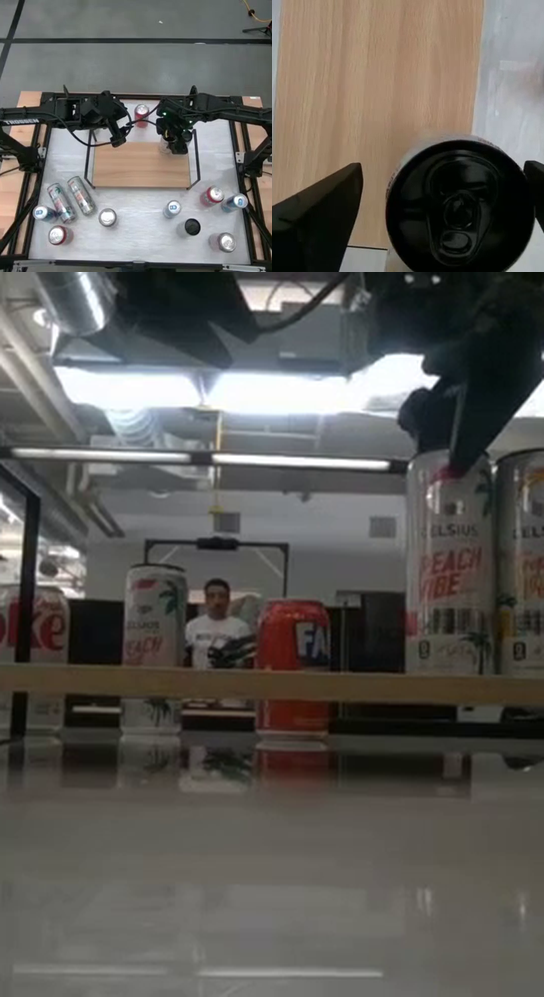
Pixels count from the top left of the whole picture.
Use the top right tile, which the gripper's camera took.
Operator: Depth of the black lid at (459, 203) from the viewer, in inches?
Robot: That's 3.5 in.
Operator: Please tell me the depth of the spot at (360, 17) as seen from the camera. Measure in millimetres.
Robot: Its depth is about 238 mm.
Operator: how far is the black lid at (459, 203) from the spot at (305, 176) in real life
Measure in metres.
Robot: About 0.202 m, straight-line.
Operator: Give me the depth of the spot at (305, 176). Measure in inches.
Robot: Roughly 9.8 in from the viewpoint.
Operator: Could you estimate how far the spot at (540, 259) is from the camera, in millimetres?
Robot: The depth is 292 mm.
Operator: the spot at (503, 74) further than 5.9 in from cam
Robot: yes
